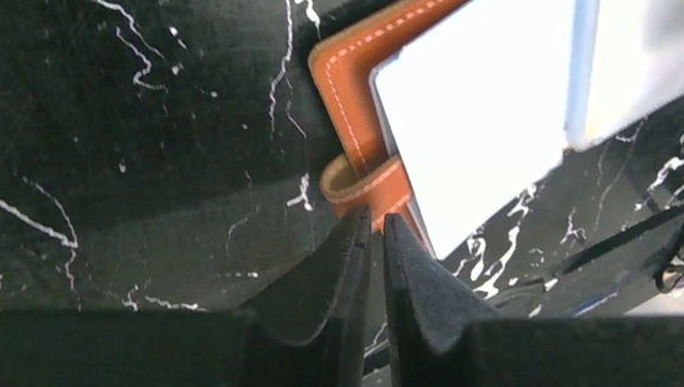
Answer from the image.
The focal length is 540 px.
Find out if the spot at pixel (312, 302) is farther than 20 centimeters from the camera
no
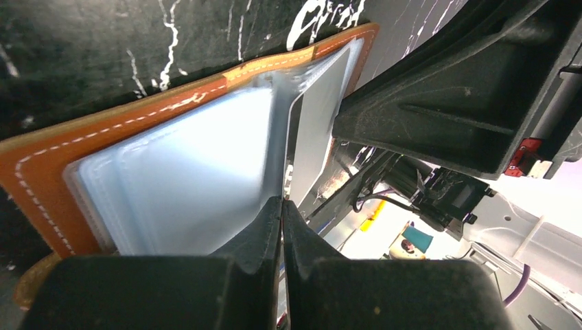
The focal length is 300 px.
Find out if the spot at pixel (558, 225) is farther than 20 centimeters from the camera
yes
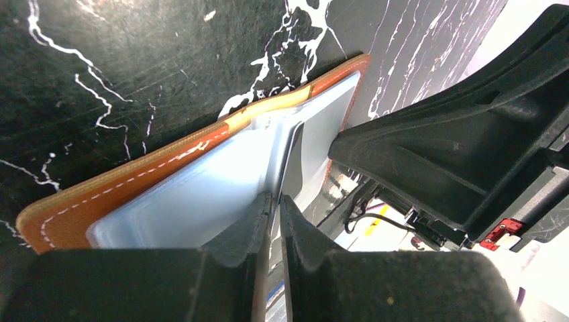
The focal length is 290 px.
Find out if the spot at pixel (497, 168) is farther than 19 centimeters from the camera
no
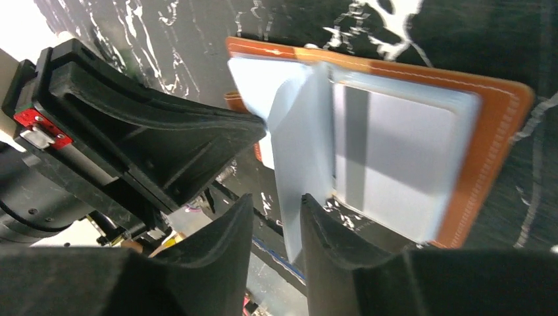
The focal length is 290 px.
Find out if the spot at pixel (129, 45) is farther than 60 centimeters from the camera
no
